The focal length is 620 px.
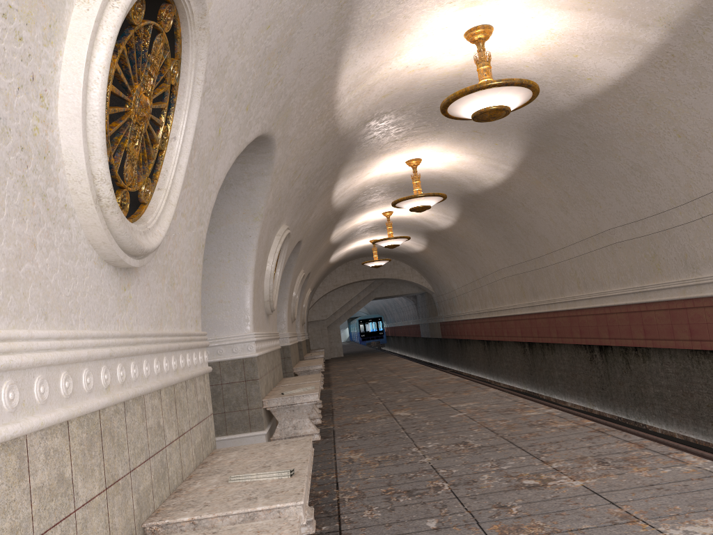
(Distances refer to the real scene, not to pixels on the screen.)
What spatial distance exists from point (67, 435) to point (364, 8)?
4129mm

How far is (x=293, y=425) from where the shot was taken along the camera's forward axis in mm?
6665

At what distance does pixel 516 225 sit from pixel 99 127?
11942 millimetres

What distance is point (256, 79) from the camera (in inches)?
161

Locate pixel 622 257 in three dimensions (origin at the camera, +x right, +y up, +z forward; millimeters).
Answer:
(4180, 158, 9691)

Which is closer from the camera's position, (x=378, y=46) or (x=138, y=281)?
(x=138, y=281)

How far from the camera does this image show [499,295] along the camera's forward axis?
1677 centimetres

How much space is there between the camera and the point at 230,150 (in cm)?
419

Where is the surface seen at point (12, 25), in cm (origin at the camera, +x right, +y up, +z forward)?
(-84, 59, 151)

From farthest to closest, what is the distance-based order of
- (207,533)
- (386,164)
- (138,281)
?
(386,164)
(138,281)
(207,533)

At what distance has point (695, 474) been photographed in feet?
12.3

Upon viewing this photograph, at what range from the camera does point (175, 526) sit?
2320mm

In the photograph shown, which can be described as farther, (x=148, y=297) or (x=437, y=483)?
(x=437, y=483)

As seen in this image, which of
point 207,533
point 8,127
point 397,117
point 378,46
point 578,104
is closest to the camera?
point 8,127

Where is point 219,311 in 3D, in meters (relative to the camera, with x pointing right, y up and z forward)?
(-1.47, -0.47, 6.62)

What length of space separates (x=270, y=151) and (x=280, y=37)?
5.56 feet

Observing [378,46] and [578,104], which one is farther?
[578,104]

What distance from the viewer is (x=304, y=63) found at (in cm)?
486

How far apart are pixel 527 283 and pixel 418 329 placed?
1855 cm

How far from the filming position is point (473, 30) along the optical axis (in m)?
6.29

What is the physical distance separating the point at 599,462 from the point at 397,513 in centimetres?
156

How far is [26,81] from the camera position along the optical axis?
1.62m

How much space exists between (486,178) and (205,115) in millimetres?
9079
